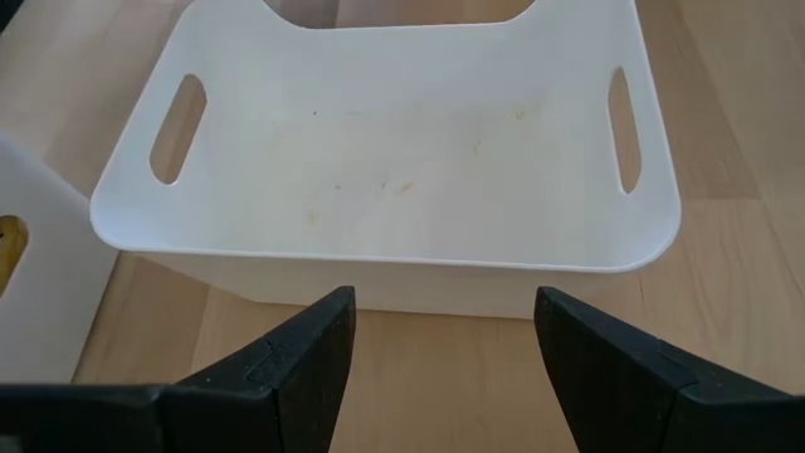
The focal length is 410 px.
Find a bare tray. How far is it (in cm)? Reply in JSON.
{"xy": [391, 164], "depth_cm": 23.0}
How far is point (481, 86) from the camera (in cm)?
22.6
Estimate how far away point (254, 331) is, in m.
0.198
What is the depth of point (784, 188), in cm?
20.3
